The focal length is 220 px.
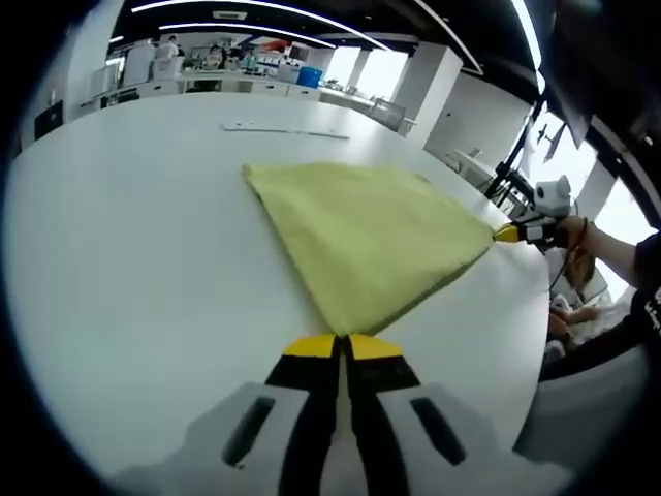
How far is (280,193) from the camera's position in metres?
0.212

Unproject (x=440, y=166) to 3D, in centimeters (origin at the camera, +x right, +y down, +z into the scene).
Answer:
(33.0, -25.6, 63.0)

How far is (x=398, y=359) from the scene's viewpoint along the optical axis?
0.281 feet

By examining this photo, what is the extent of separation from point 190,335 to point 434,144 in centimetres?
524.3

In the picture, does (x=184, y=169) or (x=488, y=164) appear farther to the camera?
(x=488, y=164)

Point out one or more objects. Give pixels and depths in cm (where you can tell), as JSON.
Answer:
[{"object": "white table", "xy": [134, 269]}, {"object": "blue bin", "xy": [309, 75], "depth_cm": 193.7}, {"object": "yellow-green garment", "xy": [362, 233], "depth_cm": 20.5}]

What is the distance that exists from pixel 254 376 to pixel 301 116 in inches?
24.39

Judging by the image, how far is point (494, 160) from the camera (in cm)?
333.5

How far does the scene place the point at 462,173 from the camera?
2.141m

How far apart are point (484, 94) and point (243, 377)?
529.7 centimetres

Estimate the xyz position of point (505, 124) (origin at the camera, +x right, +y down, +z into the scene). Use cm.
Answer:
(330.8, -240.2, 290.0)

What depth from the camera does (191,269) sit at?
0.417 feet

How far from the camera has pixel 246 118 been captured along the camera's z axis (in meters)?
0.402

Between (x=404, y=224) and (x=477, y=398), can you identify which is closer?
(x=477, y=398)

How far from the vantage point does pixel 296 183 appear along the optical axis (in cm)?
23.9

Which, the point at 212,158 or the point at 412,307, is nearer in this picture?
the point at 412,307

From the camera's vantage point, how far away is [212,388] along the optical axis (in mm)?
80

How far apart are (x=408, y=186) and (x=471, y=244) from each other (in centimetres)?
13.6
